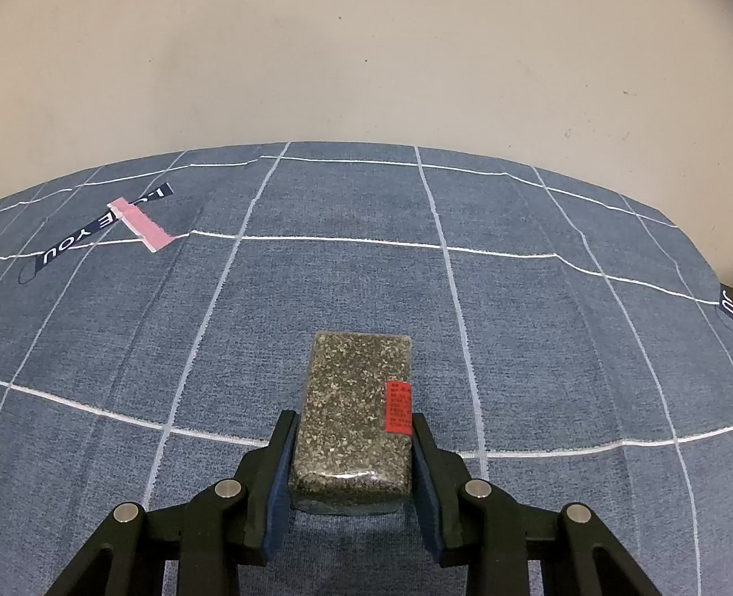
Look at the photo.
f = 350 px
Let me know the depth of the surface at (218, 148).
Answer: Approximately 32.0 centimeters.
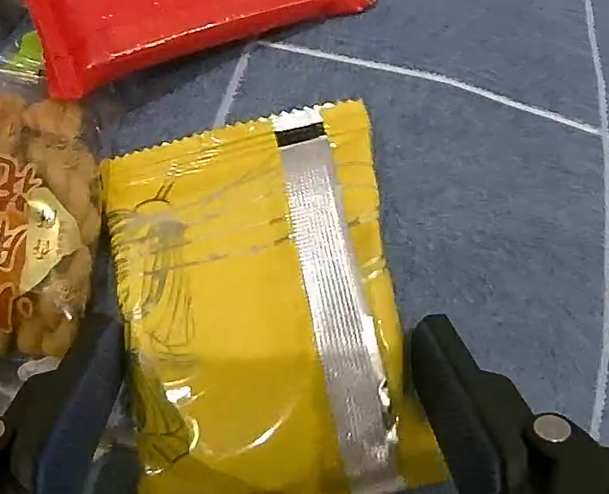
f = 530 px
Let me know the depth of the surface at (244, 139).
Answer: Approximately 12.7 centimeters.
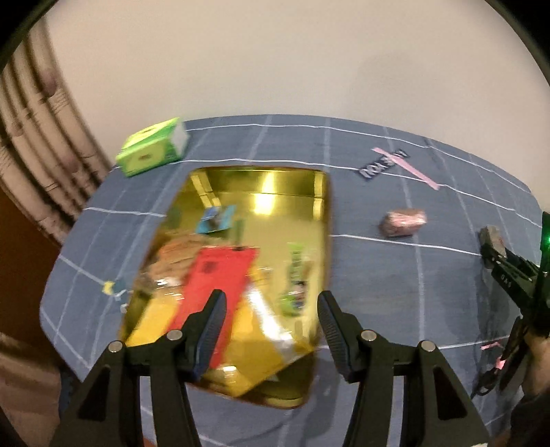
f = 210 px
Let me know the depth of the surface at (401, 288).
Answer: Approximately 19.2 centimeters.
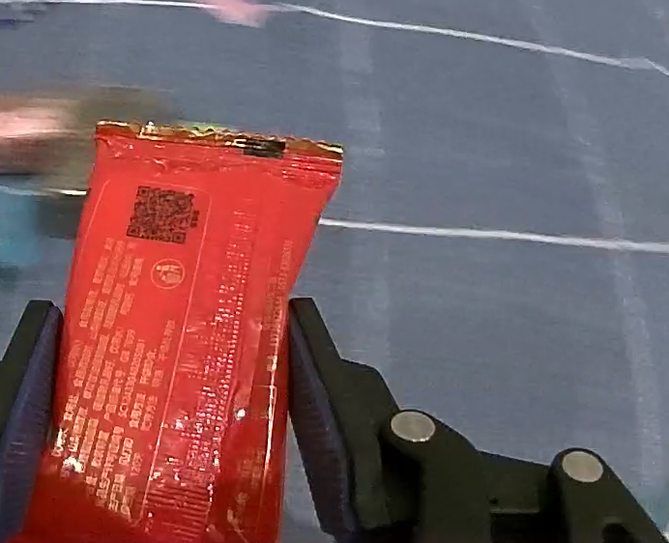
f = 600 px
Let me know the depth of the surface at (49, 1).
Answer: Approximately 26.8 centimeters.
